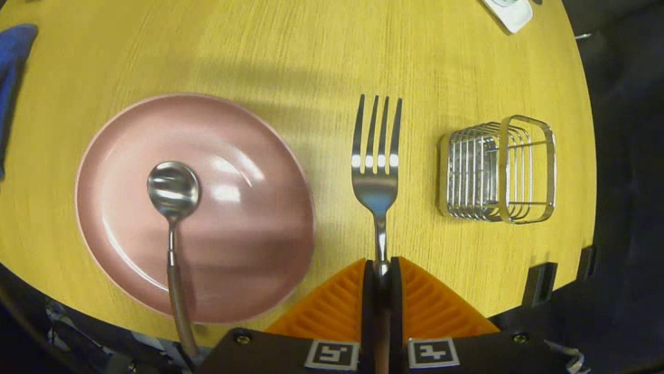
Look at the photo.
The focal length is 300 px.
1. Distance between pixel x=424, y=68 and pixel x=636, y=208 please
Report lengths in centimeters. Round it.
Somewhere around 85 cm.
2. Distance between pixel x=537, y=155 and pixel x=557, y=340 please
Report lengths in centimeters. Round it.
Somewhere around 118 cm.
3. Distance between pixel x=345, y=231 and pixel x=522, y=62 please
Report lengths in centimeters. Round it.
Somewhere around 39 cm.
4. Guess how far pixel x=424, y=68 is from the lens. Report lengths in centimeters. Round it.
Roughly 30 cm.
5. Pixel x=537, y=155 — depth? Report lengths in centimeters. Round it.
Estimated at 35 cm.
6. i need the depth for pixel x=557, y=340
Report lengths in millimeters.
I'd estimate 842 mm.
